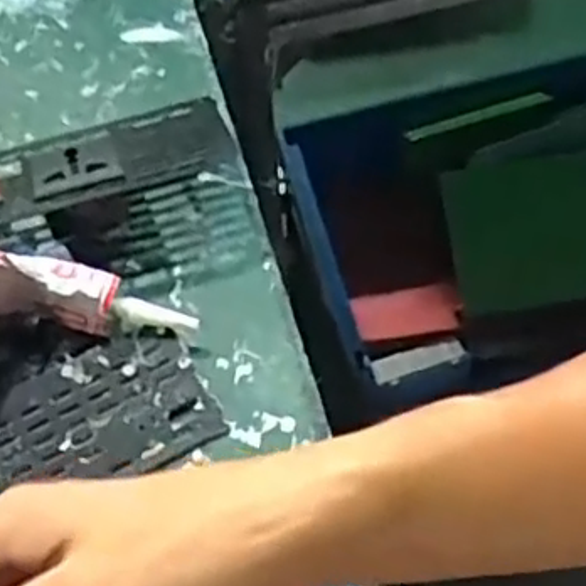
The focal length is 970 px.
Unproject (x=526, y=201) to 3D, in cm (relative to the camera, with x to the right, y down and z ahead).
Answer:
(25.9, -10.1, 109.0)

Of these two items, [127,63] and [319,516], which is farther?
[127,63]

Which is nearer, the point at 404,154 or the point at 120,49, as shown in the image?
the point at 120,49

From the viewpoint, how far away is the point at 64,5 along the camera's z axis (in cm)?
51.2

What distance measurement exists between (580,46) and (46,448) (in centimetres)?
129.7

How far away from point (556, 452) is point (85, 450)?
18.1 cm

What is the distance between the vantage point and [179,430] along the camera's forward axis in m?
0.39

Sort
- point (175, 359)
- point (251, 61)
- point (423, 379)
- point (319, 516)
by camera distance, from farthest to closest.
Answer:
point (423, 379), point (251, 61), point (175, 359), point (319, 516)

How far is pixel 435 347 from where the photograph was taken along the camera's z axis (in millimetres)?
1042

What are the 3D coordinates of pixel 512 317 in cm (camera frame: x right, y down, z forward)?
(24.1, 2.8, 107.2)

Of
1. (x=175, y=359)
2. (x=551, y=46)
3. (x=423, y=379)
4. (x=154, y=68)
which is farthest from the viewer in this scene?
(x=551, y=46)

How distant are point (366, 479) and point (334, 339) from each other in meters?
0.66

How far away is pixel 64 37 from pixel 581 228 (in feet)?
2.40

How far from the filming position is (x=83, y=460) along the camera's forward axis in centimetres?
38.1

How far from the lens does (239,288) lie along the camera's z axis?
0.42 m

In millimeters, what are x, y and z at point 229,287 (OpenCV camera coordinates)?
(-28, -2, 425)

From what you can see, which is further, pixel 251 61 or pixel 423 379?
pixel 423 379

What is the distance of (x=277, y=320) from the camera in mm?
417

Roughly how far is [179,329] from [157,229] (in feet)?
0.20

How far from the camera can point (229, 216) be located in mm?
444

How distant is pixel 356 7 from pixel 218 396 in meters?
0.27

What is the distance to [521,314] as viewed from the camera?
42.25 inches

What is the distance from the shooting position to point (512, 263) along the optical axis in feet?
3.54
